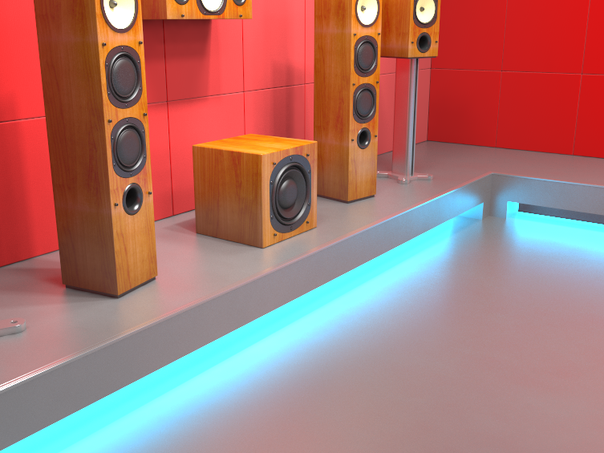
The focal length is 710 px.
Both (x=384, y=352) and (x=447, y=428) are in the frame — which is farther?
(x=384, y=352)

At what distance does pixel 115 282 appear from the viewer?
7.14ft

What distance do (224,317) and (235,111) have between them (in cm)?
137

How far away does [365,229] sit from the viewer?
9.61 feet

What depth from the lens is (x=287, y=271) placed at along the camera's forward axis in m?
2.52

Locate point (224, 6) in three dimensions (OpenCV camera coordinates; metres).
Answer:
(-0.31, -0.88, 2.85)

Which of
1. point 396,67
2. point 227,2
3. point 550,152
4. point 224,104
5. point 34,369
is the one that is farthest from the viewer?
point 550,152

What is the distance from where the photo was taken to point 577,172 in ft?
13.2

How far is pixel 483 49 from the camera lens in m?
4.70

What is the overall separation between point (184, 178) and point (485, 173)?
1756mm

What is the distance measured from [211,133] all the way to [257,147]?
23.5 inches

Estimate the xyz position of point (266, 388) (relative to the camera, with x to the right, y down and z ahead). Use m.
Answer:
(-0.11, 0.49, 2.16)

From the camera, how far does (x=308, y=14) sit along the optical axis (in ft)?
12.1

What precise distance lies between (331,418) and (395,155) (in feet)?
6.98

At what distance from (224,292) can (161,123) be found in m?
1.03

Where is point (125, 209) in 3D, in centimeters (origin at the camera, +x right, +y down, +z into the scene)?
(-54, -5, 216)

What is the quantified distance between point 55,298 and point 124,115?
611 millimetres

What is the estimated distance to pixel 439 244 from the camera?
11.7 feet

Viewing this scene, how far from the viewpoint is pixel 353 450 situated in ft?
6.08

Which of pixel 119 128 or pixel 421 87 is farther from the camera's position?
pixel 421 87

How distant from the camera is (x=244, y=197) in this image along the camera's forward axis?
2.67 meters

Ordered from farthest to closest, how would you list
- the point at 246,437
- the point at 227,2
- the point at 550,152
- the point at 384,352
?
the point at 550,152 > the point at 227,2 > the point at 384,352 > the point at 246,437

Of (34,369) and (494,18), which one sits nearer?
(34,369)
